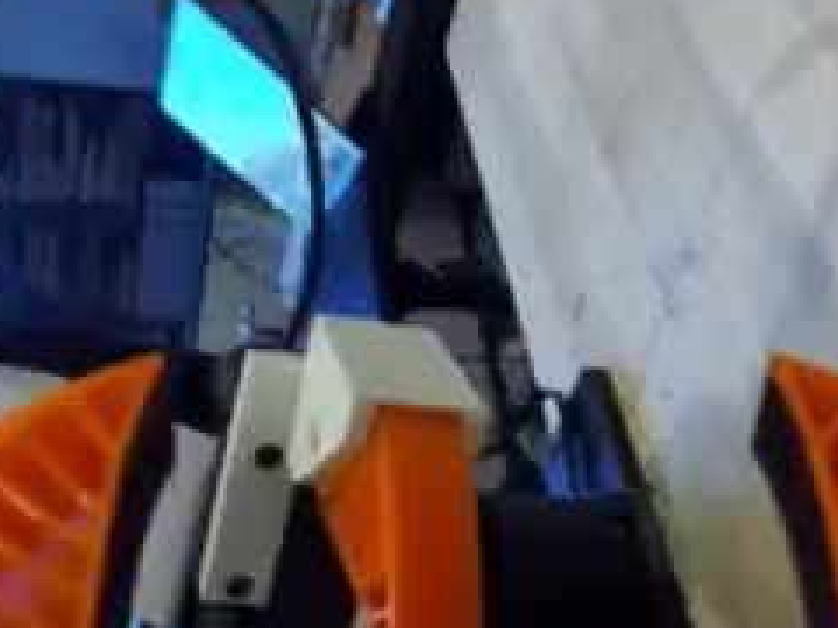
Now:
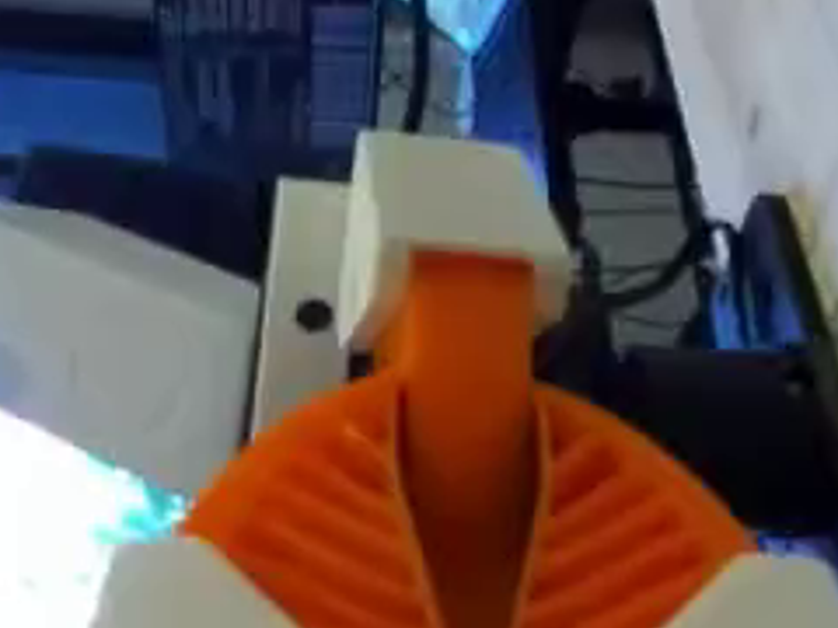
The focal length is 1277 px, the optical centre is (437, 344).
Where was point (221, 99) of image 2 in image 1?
[49, 263]
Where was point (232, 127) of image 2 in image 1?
[58, 289]
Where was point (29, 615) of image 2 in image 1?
out of view
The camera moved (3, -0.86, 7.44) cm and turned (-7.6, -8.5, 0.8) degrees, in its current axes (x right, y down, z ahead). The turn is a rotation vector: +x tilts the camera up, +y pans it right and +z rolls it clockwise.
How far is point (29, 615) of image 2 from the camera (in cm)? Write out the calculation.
In image 1: out of view, so can't triangulate
Depth ~ 291.1 cm
